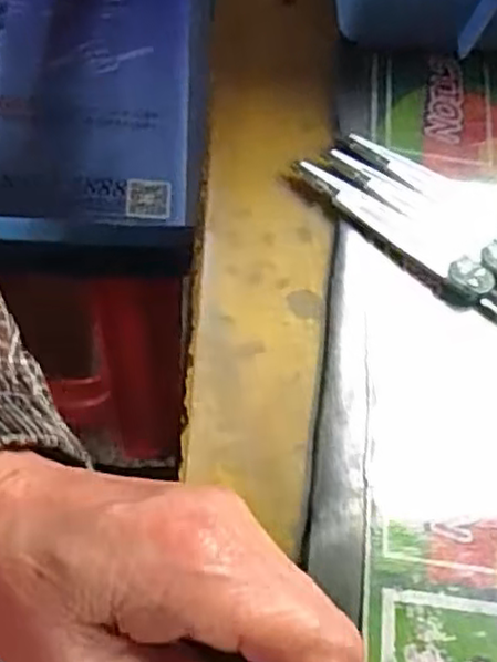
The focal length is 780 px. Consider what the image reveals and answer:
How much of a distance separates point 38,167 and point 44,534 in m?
0.388

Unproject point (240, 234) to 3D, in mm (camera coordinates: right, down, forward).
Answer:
(-4, -40, 327)

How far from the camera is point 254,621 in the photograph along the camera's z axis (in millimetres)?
179

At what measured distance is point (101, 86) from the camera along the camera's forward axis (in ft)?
1.852

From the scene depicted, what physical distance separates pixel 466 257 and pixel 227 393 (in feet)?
0.378

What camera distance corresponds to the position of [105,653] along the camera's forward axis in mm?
184

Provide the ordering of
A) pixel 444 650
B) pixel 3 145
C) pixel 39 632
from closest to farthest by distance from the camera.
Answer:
1. pixel 39 632
2. pixel 444 650
3. pixel 3 145

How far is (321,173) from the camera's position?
341mm

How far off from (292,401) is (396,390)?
4.1 cm

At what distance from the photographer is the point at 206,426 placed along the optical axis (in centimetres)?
29.1

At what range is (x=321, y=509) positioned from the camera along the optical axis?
0.283m

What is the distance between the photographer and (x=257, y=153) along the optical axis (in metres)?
0.342

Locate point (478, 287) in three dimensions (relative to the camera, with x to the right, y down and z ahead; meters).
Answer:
(0.091, -0.017, 0.328)

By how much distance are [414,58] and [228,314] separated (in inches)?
6.36

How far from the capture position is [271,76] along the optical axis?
1.207 feet

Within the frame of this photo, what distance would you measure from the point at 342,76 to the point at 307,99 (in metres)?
0.024

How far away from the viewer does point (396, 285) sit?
334mm

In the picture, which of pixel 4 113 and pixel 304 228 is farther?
pixel 4 113

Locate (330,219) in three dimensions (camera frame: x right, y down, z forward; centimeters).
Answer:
(3.3, -4.7, 33.8)

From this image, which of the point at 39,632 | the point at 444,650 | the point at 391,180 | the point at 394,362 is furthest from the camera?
the point at 391,180

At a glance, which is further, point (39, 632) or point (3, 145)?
point (3, 145)

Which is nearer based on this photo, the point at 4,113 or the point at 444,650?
the point at 444,650

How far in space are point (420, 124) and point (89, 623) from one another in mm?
274
